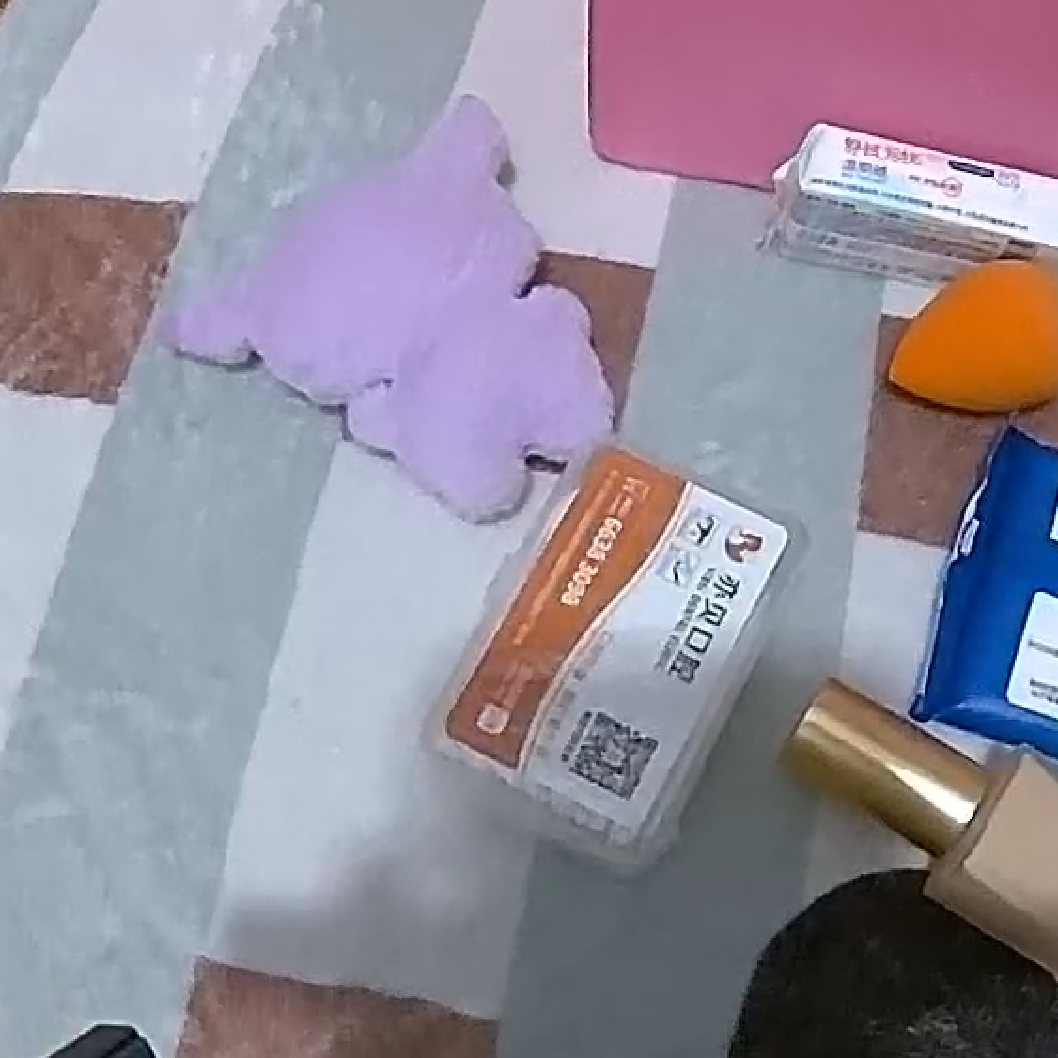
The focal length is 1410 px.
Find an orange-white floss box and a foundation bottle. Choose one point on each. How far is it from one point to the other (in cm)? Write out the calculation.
Orange-white floss box: pixel (621, 654), depth ~ 30.3 cm
Foundation bottle: pixel (1015, 842), depth ~ 29.4 cm
Gap across the image ~ 9.5 cm
Depth gap = 30.3 - 29.4 = 0.9 cm
Straight-line distance = sqrt(gap across the image**2 + depth gap**2) = sqrt(9.5**2 + 0.9**2) = 9.5 cm
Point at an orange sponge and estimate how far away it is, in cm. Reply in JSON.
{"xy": [987, 337], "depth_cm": 33.6}
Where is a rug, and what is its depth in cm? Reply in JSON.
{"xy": [57, 607], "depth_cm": 33.5}
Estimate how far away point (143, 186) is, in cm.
37.5
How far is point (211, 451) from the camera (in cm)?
34.9
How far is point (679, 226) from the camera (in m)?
0.376
